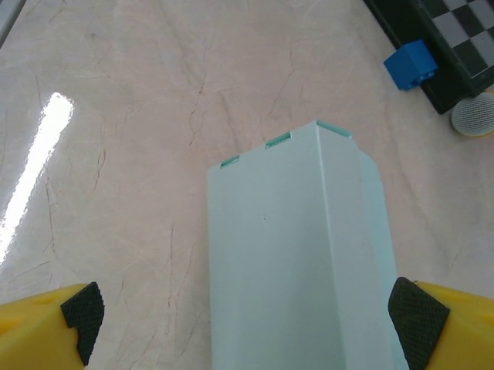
From the camera's view, to sweep the small blue block near (412, 65) away from the gripper, do you sweep to the right?
Answer:
yes
If this photo were rotated 180 degrees, would the checkerboard near (464, 22) end up right of centre?
Answer:
no
Rotating the image by a half turn, which half holds the small blue block near (412, 65), left or right?
Answer:
left
If this photo were mirrored left to right, would the part of the checkerboard near (464, 22) end up on the left half?
Answer:
yes
